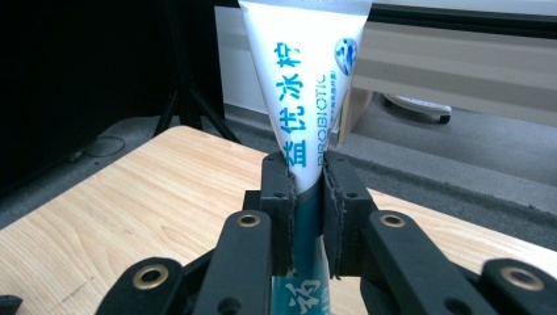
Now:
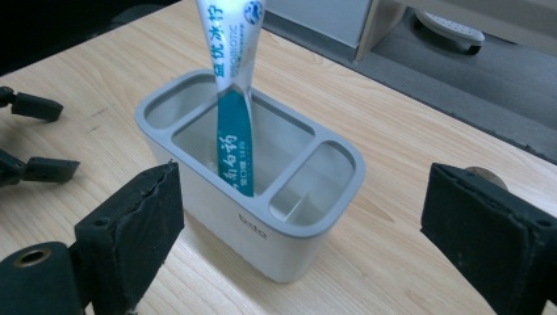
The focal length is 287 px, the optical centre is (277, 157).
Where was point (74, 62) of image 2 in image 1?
[46, 222]
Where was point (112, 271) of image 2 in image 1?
on the gripper
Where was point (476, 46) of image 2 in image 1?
[445, 116]
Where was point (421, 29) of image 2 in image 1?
[391, 107]
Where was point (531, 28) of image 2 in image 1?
[494, 99]
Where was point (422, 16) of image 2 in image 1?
[392, 97]
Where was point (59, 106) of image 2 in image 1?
[17, 301]
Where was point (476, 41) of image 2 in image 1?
[444, 112]
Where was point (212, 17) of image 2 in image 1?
moved
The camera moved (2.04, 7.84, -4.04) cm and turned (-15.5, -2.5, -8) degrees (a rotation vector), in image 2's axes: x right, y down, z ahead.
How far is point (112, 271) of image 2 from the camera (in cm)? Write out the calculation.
Match in image 1: it moves with the camera, so can't triangulate
Depth ≈ 5.7 cm
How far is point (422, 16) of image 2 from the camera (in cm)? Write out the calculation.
Match in image 1: (392, 97)
Lens distortion: small
Without the rotation = (392, 97) rotated by (15.5, 2.5, 8) degrees = (432, 27)
Parallax in y = 27 - 16 = 11 px
Pixels from centre = 27 - 157 = -130 px
Depth = (focal length * move down - pixels from centre * move ahead) / parallax = (287 * 7.84 - (-130) * (-4.04)) / 11 = (2250.08 - 525.2) / 11 = 1724.88 / 11 = 156.8 cm
